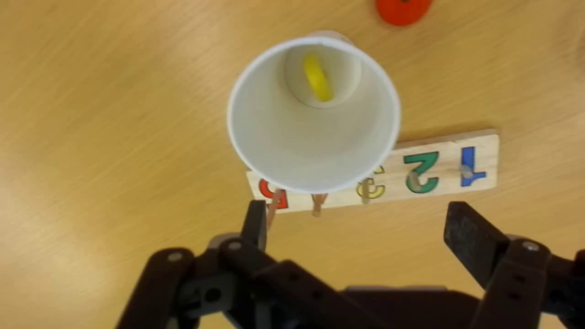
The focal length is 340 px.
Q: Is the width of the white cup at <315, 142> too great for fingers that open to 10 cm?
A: No.
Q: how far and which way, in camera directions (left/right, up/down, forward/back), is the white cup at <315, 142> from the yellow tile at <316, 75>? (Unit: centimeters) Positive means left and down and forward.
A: (0.2, 5.0, -1.6)
